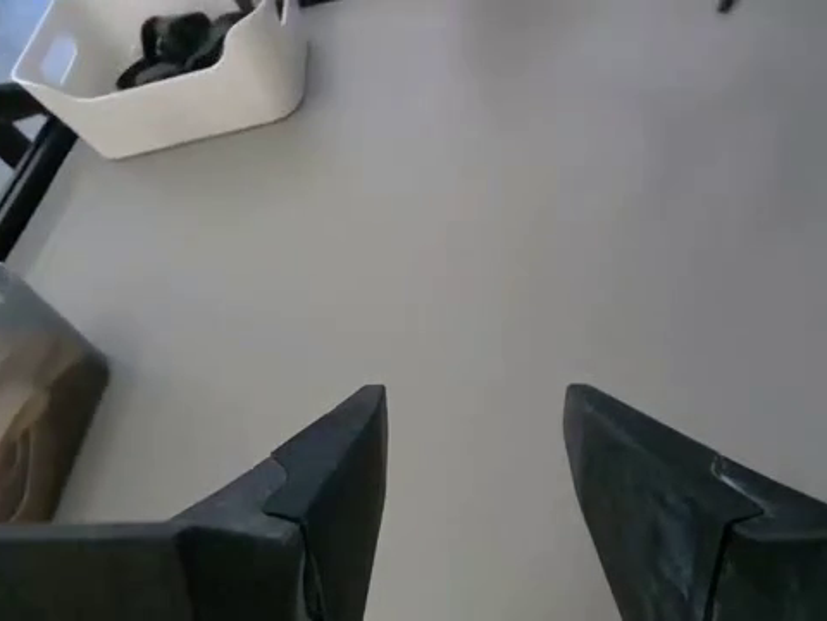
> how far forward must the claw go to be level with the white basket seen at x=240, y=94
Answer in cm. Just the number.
32.9
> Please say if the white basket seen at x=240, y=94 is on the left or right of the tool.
left
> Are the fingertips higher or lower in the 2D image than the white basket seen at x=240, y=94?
lower
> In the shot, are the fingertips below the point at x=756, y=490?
no
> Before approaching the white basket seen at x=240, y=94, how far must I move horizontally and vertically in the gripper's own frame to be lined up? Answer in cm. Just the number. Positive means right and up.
-14.2, 6.9
